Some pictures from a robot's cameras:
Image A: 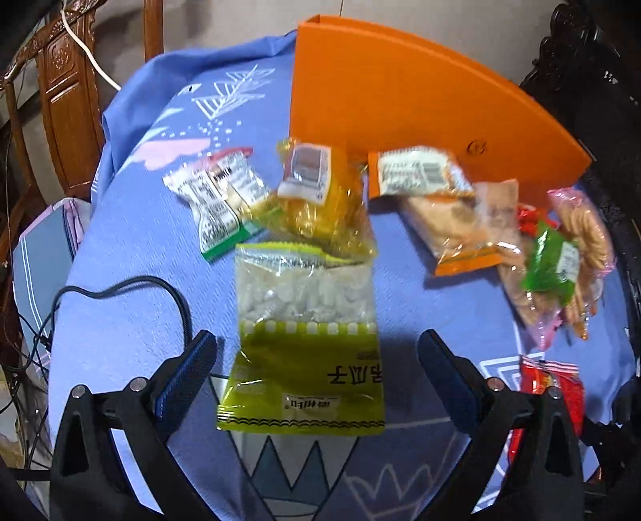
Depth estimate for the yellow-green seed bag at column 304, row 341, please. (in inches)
4.2 in.
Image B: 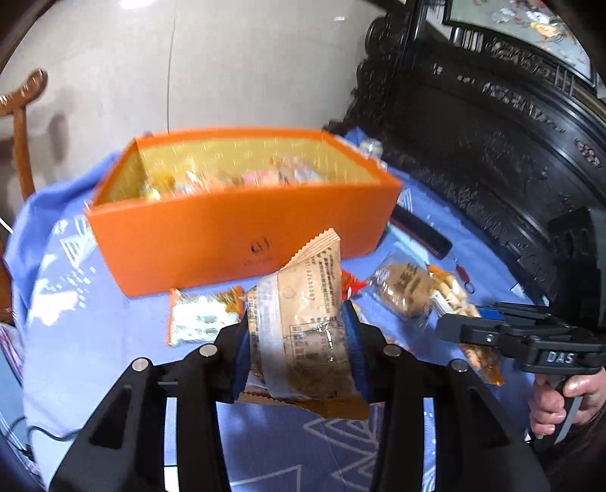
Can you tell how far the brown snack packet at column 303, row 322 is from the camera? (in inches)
3.7 in.
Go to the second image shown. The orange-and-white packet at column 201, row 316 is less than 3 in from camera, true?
Nope.
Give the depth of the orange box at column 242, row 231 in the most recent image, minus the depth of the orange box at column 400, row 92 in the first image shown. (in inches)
2.8 in.
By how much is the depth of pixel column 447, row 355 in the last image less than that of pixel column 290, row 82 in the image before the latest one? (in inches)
3.1 in.
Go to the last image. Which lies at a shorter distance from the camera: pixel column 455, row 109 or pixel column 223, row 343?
Pixel column 223, row 343.
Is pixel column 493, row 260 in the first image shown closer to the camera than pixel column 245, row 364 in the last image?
Nope.
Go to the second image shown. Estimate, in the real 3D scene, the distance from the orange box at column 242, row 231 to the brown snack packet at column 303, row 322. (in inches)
5.2 in.
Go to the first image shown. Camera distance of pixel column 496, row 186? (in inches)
5.8 in.
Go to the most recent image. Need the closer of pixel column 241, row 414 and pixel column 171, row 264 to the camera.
Pixel column 241, row 414.
